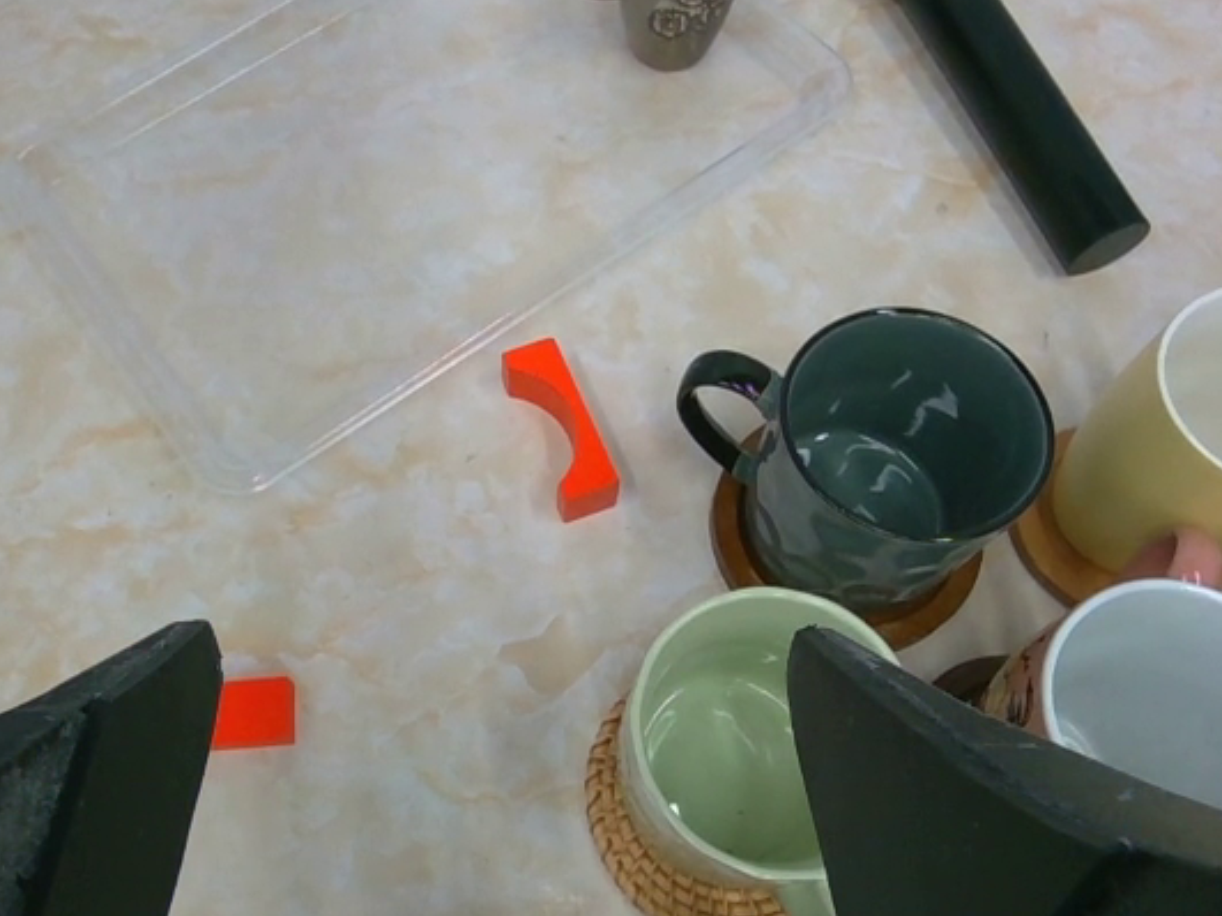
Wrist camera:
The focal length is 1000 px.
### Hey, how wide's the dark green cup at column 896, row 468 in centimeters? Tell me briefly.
It's about 10.5 cm across.

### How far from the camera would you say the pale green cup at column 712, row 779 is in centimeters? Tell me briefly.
The pale green cup at column 712, row 779 sits about 37.1 cm away.

